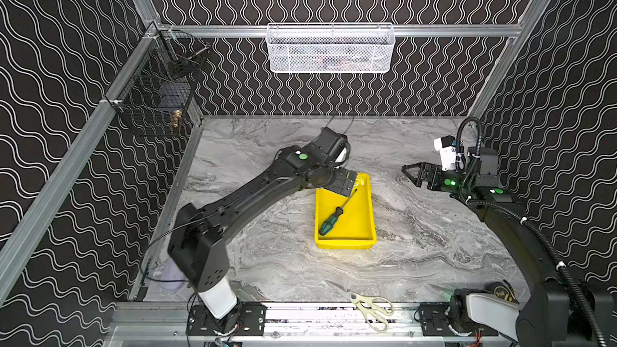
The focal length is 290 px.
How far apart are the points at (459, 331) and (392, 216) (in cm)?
34.5
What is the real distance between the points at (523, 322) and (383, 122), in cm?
86.0
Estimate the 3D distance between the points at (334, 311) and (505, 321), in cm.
41.7
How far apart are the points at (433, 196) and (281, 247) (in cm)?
53.9
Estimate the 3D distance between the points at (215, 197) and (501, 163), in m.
1.052
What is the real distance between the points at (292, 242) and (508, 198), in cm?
59.3
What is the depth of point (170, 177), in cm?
109.2
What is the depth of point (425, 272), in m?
0.840
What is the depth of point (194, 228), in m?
0.496
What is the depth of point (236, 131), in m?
1.184
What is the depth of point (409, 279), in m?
0.829
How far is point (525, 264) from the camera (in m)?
0.483
